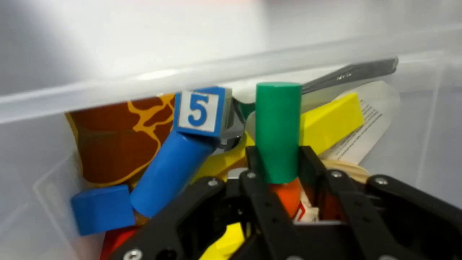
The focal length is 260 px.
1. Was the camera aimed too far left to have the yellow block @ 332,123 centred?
yes
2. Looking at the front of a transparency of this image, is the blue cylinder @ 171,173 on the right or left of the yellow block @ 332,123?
left
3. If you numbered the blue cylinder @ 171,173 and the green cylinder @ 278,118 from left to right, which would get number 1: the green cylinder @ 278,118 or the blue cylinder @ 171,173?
the blue cylinder
